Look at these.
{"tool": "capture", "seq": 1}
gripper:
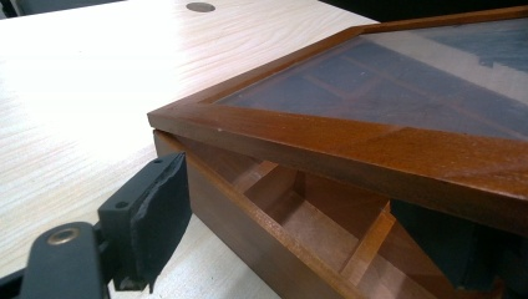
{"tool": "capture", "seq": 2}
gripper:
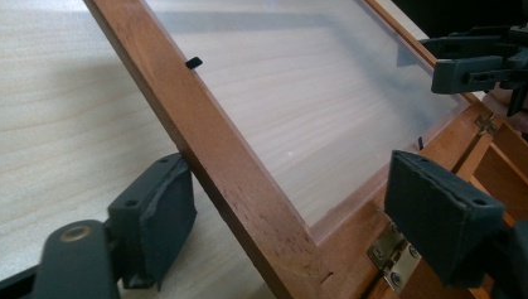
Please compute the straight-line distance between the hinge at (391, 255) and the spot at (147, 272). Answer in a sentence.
The spot at (147, 272) lies at a distance from the hinge at (391, 255) of about 69 mm.
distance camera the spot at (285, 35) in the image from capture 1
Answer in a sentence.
Along the camera's viewing axis, the spot at (285, 35) in the image from capture 1 is 419 mm out.
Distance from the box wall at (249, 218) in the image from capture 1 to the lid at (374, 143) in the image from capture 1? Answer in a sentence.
The vector from the lid at (374, 143) in the image from capture 1 to the box wall at (249, 218) in the image from capture 1 has a length of 73 mm.
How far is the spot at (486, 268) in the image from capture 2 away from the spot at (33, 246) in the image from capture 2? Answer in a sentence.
The distance of the spot at (486, 268) in the image from capture 2 from the spot at (33, 246) in the image from capture 2 is about 133 mm.
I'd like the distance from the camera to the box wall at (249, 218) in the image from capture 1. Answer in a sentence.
The camera sees the box wall at (249, 218) in the image from capture 1 at a depth of 129 mm.
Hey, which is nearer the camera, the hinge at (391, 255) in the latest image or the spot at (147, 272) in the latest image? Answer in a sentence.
From the camera's viewpoint, the closer of the hinge at (391, 255) in the latest image and the spot at (147, 272) in the latest image is the spot at (147, 272) in the latest image.
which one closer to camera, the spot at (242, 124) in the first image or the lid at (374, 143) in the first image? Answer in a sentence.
Measured from the camera, the closer of the spot at (242, 124) in the first image and the lid at (374, 143) in the first image is the lid at (374, 143) in the first image.
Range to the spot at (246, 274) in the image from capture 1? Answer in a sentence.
The picture puts the spot at (246, 274) in the image from capture 1 at a depth of 159 mm.
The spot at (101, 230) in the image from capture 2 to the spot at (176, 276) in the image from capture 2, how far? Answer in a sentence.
The spot at (101, 230) in the image from capture 2 and the spot at (176, 276) in the image from capture 2 sit about 55 mm from each other.
